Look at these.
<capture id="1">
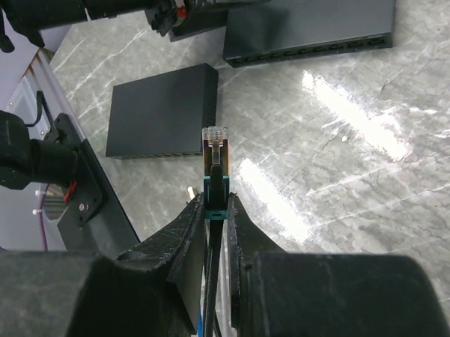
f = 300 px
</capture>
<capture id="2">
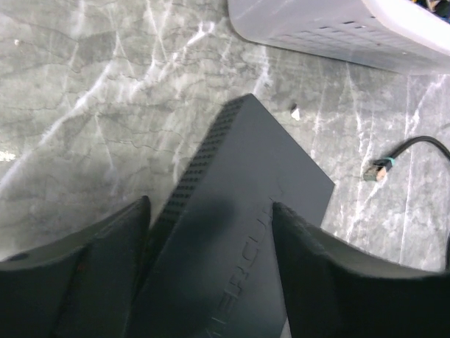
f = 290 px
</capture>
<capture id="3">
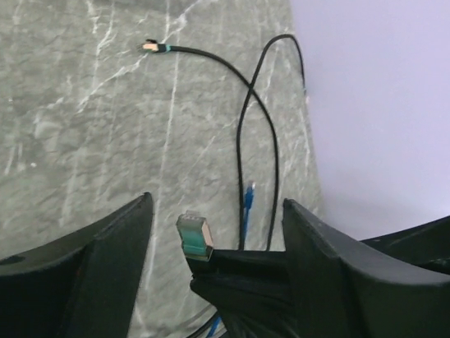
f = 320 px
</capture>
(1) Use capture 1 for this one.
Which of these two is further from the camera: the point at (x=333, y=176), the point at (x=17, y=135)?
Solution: the point at (x=17, y=135)
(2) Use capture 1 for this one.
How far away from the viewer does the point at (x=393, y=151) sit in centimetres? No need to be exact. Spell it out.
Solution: twenty-four centimetres
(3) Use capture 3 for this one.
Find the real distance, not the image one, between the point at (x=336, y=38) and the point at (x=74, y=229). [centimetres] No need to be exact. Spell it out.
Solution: sixty-five centimetres
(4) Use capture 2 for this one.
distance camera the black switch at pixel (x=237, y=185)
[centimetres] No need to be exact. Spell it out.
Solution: sixteen centimetres
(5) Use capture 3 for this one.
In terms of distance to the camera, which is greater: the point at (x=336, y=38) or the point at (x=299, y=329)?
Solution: the point at (x=336, y=38)
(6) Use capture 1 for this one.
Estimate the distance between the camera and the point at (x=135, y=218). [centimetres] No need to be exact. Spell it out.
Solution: thirty-eight centimetres
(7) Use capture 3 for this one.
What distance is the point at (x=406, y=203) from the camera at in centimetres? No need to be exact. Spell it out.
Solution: sixty-six centimetres
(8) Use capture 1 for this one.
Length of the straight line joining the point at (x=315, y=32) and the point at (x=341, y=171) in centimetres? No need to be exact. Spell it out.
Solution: thirteen centimetres
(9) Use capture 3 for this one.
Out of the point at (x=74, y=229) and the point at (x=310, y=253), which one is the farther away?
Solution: the point at (x=74, y=229)
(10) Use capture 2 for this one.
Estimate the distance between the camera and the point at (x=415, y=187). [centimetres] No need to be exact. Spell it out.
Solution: thirty-five centimetres
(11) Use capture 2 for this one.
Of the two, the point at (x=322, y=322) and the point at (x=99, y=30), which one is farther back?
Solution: the point at (x=99, y=30)
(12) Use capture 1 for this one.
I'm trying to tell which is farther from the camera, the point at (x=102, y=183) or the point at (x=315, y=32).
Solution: the point at (x=102, y=183)
